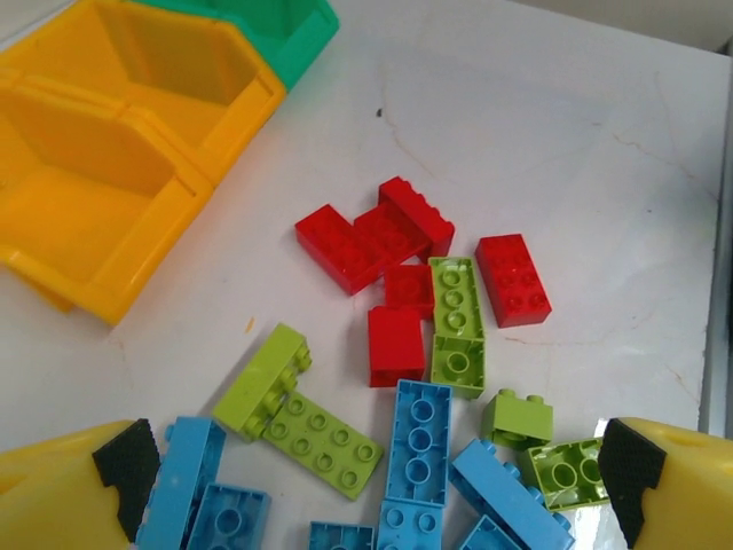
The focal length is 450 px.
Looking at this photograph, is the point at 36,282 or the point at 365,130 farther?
the point at 365,130

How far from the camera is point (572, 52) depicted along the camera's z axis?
0.48 m

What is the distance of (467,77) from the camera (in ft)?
1.49

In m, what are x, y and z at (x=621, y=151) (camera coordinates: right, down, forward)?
(0.228, -0.110, 0.401)

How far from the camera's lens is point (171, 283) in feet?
1.05

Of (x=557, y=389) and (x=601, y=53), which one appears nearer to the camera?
(x=557, y=389)

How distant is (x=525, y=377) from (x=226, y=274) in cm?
21.6

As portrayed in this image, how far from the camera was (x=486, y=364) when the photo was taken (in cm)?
29.1

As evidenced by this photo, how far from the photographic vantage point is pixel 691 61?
1.566ft

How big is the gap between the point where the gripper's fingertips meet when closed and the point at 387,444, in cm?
18.2

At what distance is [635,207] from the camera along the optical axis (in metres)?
0.36

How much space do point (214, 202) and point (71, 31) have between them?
185mm

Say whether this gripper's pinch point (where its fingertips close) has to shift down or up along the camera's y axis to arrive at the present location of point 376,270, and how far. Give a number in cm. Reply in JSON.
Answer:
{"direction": "up", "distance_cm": 3.7}

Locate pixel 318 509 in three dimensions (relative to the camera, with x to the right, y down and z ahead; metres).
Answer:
(-0.026, 0.128, 0.245)

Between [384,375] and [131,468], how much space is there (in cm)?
18.8

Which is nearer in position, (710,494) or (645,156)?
(710,494)

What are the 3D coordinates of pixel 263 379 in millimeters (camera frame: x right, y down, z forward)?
(-57, 59, 251)

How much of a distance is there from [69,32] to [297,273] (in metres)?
0.28

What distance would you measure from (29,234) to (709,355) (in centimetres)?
49.3

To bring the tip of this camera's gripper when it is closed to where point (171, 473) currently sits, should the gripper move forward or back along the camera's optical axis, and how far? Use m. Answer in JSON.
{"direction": "forward", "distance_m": 0.131}

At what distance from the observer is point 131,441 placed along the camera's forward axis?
0.09 m

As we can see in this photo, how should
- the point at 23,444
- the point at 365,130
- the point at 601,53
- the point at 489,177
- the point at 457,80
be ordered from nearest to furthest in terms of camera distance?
the point at 23,444
the point at 489,177
the point at 365,130
the point at 457,80
the point at 601,53

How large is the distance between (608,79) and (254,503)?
49.6 centimetres

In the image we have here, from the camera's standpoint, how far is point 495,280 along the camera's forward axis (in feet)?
1.00

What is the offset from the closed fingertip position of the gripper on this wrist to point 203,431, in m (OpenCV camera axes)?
(-0.087, 0.047, 0.141)

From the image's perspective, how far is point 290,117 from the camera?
16.43 inches

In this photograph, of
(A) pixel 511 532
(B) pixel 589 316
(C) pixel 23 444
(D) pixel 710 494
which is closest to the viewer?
(D) pixel 710 494
